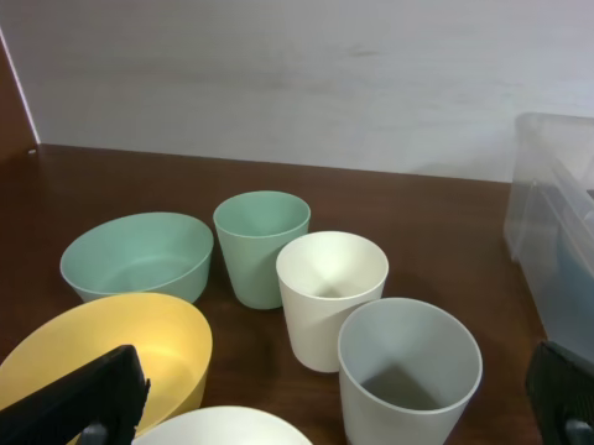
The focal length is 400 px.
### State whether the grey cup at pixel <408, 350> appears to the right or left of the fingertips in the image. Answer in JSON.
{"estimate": "right"}

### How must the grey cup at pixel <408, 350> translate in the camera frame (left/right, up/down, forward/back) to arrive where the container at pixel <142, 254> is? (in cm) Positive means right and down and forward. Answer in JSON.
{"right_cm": -24.0, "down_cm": -5.2, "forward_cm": 13.5}

